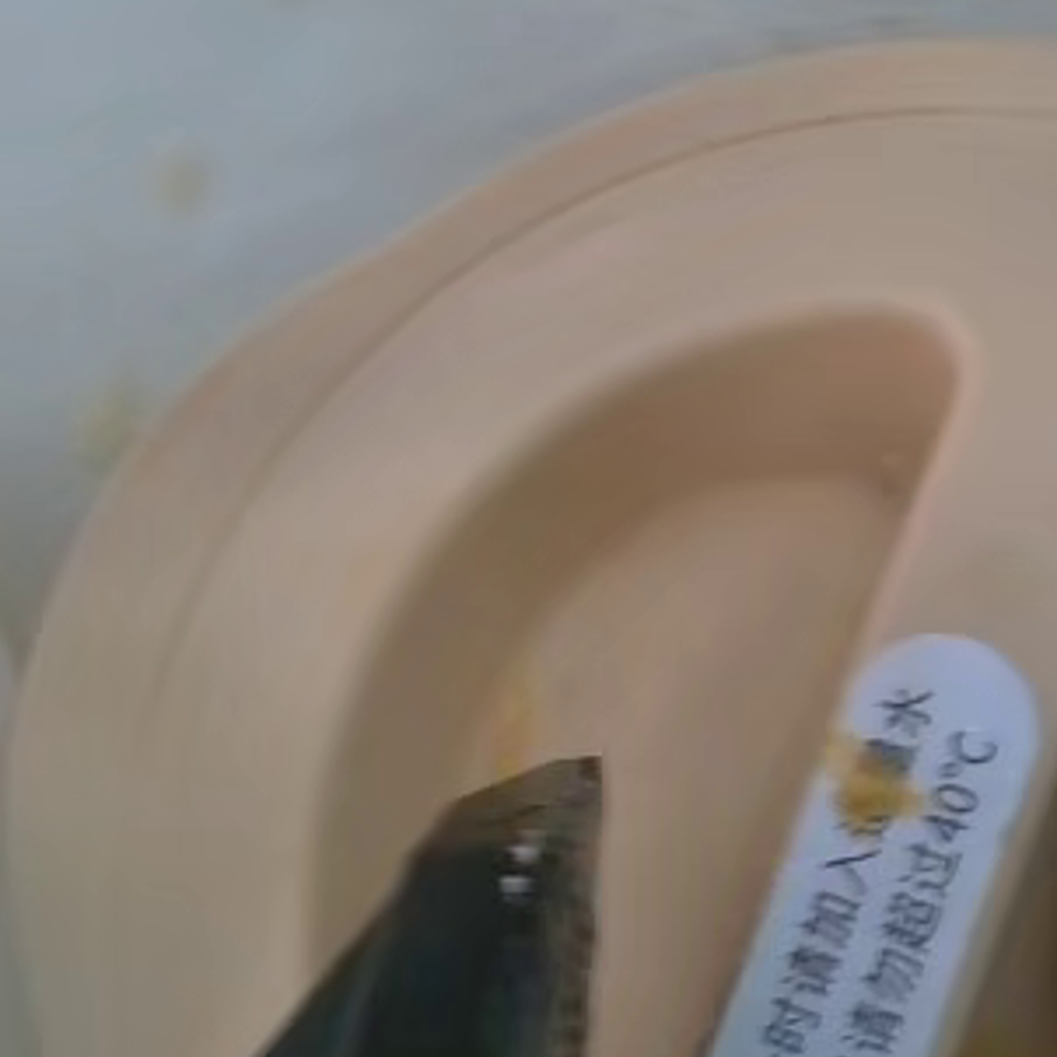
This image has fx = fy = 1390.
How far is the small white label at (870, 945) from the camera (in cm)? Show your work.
Real size ~ 1.2 cm
Edge pixels: (769, 908), (953, 975)
Apparent size = sqrt((953 - 769)**2 + (975 - 908)**2) = 196 px
Distance from the camera = focal length * real size / apparent size = 1390 * 1.2 / 196 = 8.5 cm
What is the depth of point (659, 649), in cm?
10.5
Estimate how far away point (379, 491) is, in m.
0.103
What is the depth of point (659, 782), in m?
0.103
